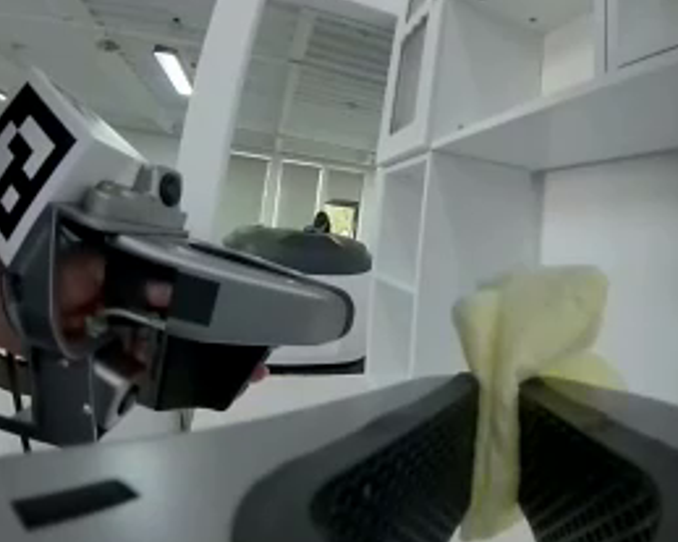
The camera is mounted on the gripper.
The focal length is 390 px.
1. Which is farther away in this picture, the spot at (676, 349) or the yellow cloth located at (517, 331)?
The spot at (676, 349)
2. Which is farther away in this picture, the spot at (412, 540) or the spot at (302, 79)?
The spot at (302, 79)
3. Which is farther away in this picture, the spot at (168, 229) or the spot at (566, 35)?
The spot at (566, 35)
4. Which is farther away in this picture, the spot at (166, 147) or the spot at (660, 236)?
The spot at (166, 147)
